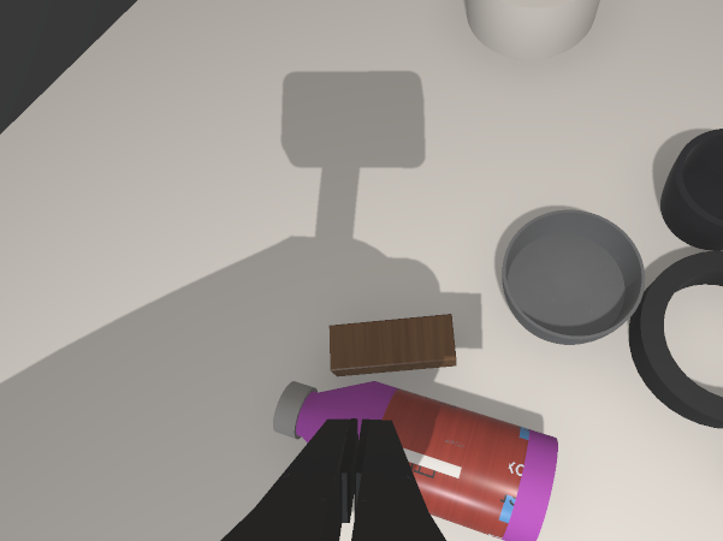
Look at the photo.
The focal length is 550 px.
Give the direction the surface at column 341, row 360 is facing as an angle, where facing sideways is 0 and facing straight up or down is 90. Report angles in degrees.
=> 90
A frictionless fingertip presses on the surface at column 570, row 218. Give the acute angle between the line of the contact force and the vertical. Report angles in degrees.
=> 85
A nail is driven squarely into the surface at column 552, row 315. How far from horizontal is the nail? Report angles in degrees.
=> 90
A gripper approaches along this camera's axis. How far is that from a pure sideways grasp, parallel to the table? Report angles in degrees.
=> 66
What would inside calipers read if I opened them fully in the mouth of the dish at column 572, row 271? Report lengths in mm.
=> 78
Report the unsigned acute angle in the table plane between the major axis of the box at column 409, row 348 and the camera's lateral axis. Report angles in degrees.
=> 2
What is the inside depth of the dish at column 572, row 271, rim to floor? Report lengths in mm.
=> 25
